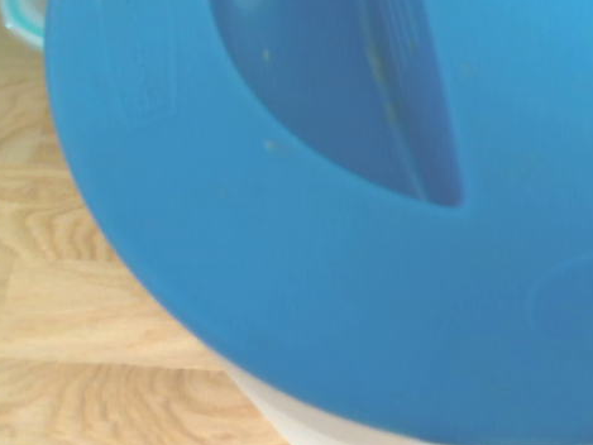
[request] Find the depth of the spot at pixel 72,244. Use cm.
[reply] 39.2 centimetres
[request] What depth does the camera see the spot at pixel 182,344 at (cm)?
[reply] 37.6 centimetres
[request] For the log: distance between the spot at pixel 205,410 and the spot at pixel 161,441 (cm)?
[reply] 2.4 centimetres
